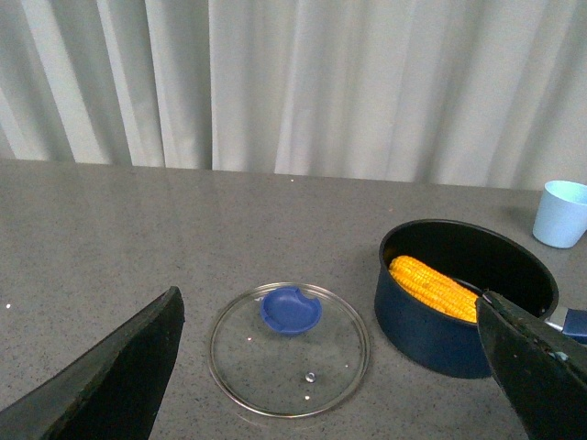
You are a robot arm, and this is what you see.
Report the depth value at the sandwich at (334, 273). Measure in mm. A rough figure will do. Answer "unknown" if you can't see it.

unknown

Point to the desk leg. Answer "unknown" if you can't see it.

unknown

Order pixel (387, 383) and pixel (19, 125) by distance to the camera: which is closest?

pixel (387, 383)

Find a desk and give the pixel. Answer "unknown" if you can't see it.

(110, 238)

